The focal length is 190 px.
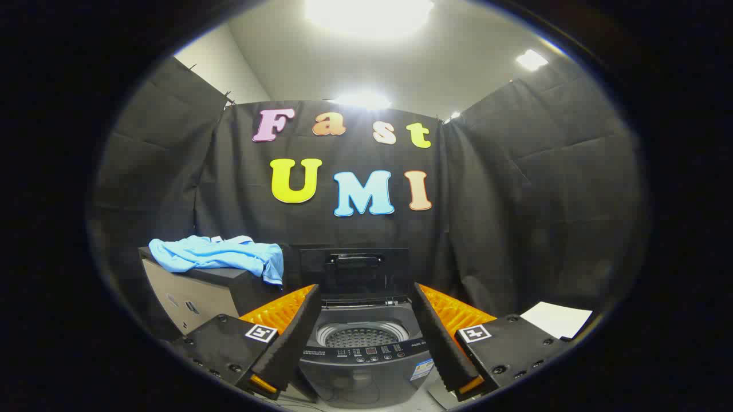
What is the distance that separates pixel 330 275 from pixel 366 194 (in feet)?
2.30

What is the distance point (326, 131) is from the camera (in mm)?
1169

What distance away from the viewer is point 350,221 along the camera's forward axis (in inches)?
43.59

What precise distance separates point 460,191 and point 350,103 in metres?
1.16

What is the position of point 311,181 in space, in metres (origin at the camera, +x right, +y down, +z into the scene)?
(-0.372, -0.233, 1.094)

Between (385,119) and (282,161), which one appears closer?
(282,161)

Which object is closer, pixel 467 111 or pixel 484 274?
pixel 484 274

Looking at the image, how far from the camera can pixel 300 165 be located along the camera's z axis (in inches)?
42.95

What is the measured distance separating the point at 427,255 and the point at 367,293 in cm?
71.0

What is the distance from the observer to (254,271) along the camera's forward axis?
0.30 meters

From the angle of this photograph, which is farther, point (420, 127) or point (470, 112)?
point (420, 127)

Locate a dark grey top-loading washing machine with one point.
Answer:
[360,365]

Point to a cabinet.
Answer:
(194, 294)

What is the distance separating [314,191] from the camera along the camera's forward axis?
1.09 metres

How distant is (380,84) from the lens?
1824 millimetres

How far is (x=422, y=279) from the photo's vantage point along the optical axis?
115.5cm

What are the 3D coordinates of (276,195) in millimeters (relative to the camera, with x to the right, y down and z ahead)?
(-575, -130, 1023)

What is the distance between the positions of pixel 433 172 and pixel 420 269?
0.78 metres

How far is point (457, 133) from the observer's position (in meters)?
1.22
